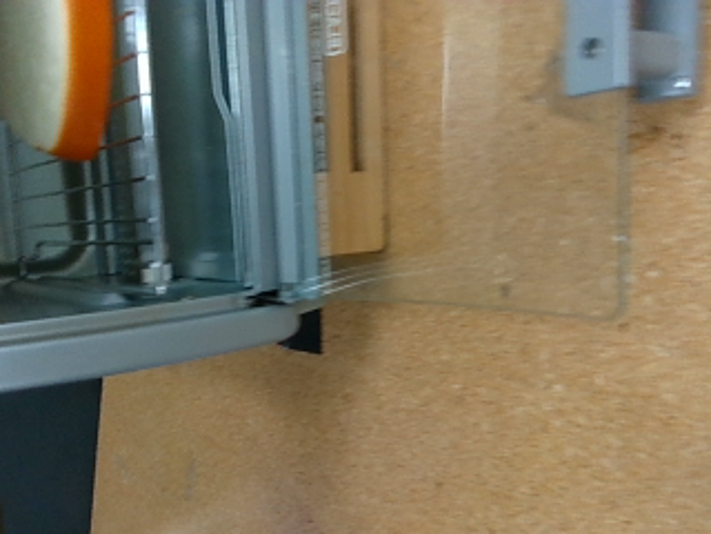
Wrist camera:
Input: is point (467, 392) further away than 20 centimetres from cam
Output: Yes.
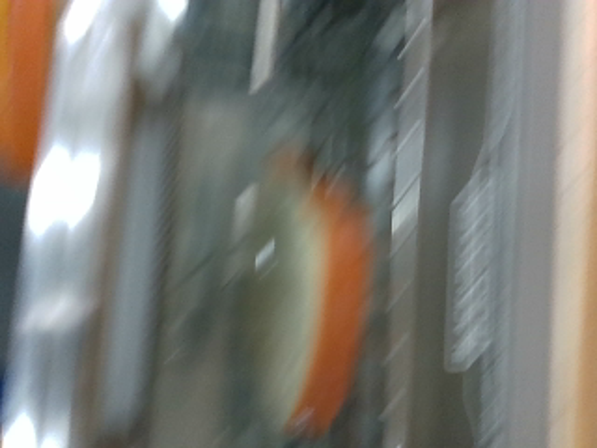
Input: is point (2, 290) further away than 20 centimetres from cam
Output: Yes.
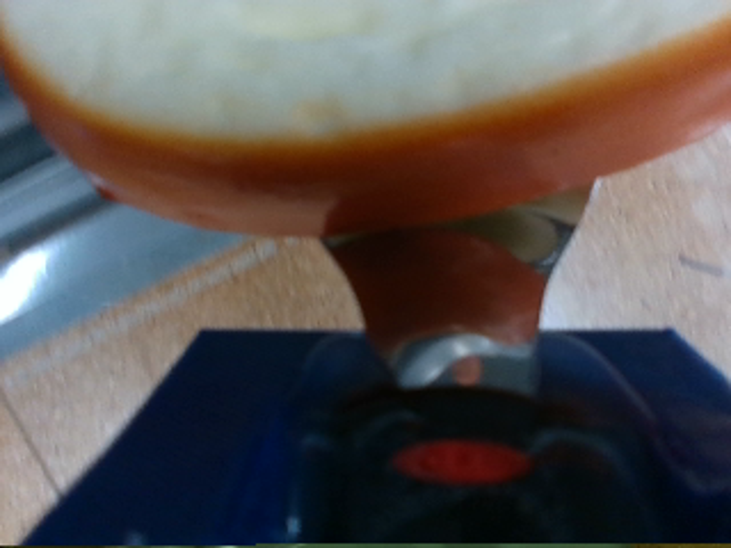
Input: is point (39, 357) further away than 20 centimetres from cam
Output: Yes.
